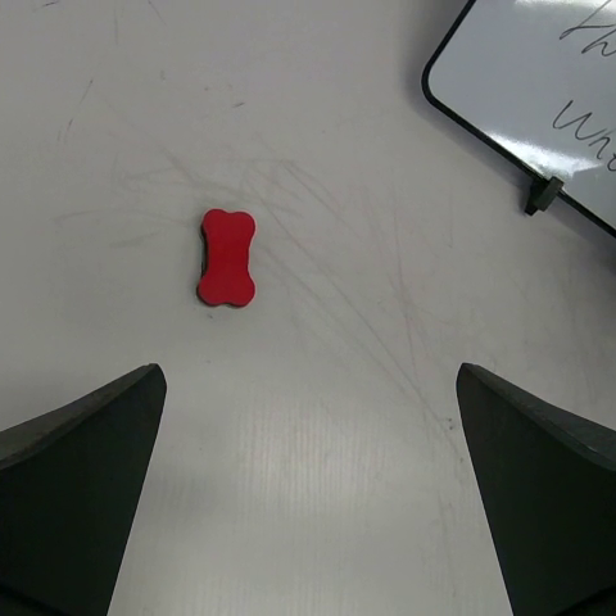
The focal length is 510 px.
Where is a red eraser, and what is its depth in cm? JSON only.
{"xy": [227, 282], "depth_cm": 36.5}
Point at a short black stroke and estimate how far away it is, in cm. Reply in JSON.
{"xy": [592, 25], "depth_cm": 43.3}
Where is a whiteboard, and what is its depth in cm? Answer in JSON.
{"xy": [598, 93], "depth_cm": 44.5}
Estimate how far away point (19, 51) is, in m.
0.371
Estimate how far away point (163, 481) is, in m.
0.335
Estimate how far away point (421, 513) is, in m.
0.383
